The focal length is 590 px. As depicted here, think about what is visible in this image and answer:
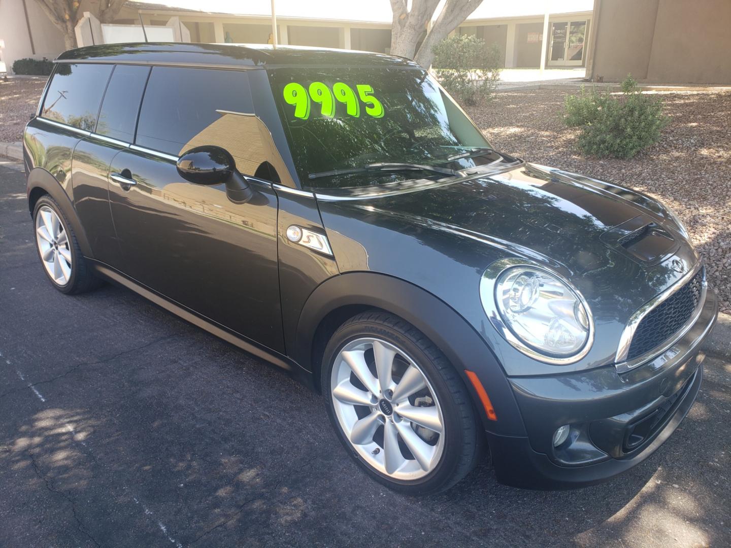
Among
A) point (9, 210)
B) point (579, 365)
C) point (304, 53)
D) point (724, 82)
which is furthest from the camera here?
point (724, 82)

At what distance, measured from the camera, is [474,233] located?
7.79ft

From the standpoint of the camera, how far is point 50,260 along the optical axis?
466cm

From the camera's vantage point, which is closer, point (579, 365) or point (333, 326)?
point (579, 365)

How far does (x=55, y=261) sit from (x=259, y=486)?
296 cm

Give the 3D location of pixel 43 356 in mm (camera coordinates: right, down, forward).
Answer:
(-2024, 522, 3703)

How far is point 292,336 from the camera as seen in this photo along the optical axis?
2775mm

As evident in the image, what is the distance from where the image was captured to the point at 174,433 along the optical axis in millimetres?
2973

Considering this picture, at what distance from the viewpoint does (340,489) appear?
8.48 ft

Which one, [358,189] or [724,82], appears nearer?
[358,189]

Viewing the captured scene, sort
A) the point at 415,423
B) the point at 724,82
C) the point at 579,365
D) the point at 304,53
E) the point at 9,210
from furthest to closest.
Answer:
1. the point at 724,82
2. the point at 9,210
3. the point at 304,53
4. the point at 415,423
5. the point at 579,365

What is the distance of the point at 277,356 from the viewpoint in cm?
295

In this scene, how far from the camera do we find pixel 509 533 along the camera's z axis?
2334 millimetres

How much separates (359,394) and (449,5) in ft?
28.4

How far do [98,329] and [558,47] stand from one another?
105 ft

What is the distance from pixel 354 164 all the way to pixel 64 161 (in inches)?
92.7

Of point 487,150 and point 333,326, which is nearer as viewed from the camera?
point 333,326

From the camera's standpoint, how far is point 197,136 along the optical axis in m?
3.17

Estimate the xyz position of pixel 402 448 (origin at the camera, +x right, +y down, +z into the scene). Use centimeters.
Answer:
(16, 75, 254)

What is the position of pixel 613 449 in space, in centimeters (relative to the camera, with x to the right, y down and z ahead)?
(92, 65, 217)

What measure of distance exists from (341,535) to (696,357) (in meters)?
1.64

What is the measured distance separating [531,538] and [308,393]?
1462 mm

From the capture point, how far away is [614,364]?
210 cm
